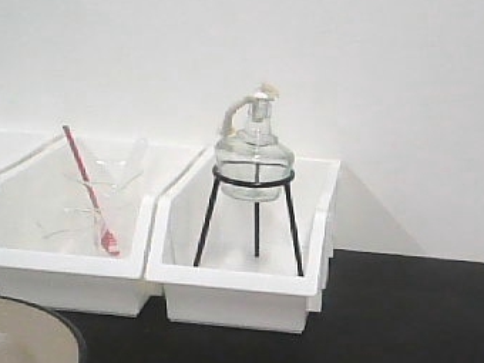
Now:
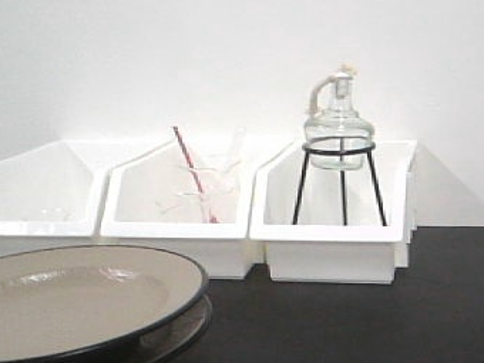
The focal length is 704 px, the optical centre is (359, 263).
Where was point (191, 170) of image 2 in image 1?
[83, 182]
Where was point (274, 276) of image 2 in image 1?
[171, 316]
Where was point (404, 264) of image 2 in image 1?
[318, 308]
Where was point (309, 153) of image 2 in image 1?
[220, 180]
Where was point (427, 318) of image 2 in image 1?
out of view
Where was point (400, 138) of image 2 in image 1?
[323, 157]
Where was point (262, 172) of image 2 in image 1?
[165, 200]
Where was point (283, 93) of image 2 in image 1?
[196, 96]
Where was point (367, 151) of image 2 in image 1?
[285, 183]
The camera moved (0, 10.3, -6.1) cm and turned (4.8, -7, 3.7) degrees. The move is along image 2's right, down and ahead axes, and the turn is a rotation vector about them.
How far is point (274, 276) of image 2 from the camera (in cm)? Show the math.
Match in image 1: (171, 316)
Lens distortion: small
With the camera's turn undone = (171, 316) rotated by (-4.8, 7, -3.7) degrees = (265, 383)
Parallax in y = 383 - 276 = 107 px
Pixels from centre = 383 - 263 = 120 px
Depth = (focal length * move down - pixels from centre * move ahead) / parallax = (704 * 10.3 - 120 * (-6.1)) / 107 = (7251.2 - (-732)) / 107 = 7983.2 / 107 = 74.6 cm
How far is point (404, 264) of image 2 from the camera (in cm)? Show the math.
Match in image 1: (318, 308)
Lens distortion: small
With the camera's turn undone = (318, 308) rotated by (-4.8, 7, -3.7) degrees = (409, 368)
Parallax in y = 368 - 264 = 104 px
Pixels from centre = 368 - 263 = 105 px
Depth = (focal length * move down - pixels from centre * move ahead) / parallax = (704 * 10.3 - 105 * (-6.1)) / 104 = (7251.2 - (-640.5)) / 104 = 7891.7 / 104 = 75.9 cm
